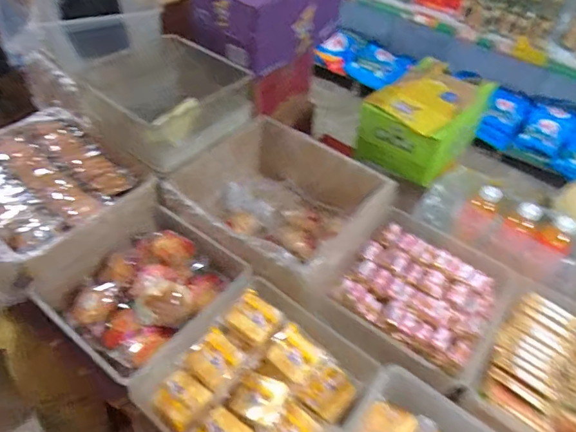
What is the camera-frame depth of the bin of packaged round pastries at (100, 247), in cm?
83.4
